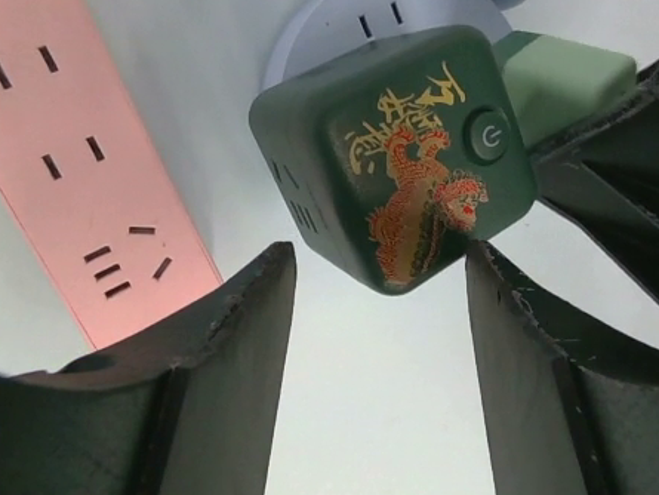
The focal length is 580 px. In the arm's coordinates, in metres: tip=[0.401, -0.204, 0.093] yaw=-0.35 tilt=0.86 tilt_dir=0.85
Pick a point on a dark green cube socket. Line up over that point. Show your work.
Dark green cube socket: at (391, 148)
Where the gripper would land: (378, 255)
Offset right in the image ~ 0.000 m
Offset up in the image ~ 0.028 m
Image right, in the arm's axes = (cos(yaw), sin(yaw)) = (cos(-0.35), sin(-0.35)) = (0.939, -0.343)
Image up, in the arm's axes = (-sin(yaw), cos(yaw)) = (0.343, 0.939)
Move = offset right * image right + offset up * image up = 0.000 * (0.939, -0.343) + 0.028 * (0.343, 0.939) = (0.010, 0.026) m
Target = tip + move = (0.401, -0.204) + (0.010, 0.026) = (0.411, -0.178) m
Length of the move = sqrt(0.010**2 + 0.026**2) = 0.028 m
Lined up before the move (within 0.02 m)? 0.028 >= 0.02, so no
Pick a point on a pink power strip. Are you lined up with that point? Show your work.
Pink power strip: at (3, 37)
Where the gripper would land: (378, 255)
Offset right in the image ~ -0.090 m
Offset up in the image ~ 0.059 m
Image right, in the arm's axes = (cos(yaw), sin(yaw)) = (cos(-0.35), sin(-0.35)) = (0.939, -0.343)
Image up, in the arm's axes = (-sin(yaw), cos(yaw)) = (0.343, 0.939)
Move = offset right * image right + offset up * image up = -0.090 * (0.939, -0.343) + 0.059 * (0.343, 0.939) = (-0.064, 0.086) m
Target = tip + move = (0.401, -0.204) + (-0.064, 0.086) = (0.337, -0.118) m
Length of the move = sqrt((-0.064)**2 + 0.086**2) = 0.107 m
Lined up (within 0.02 m)? 0.107 >= 0.02, so no
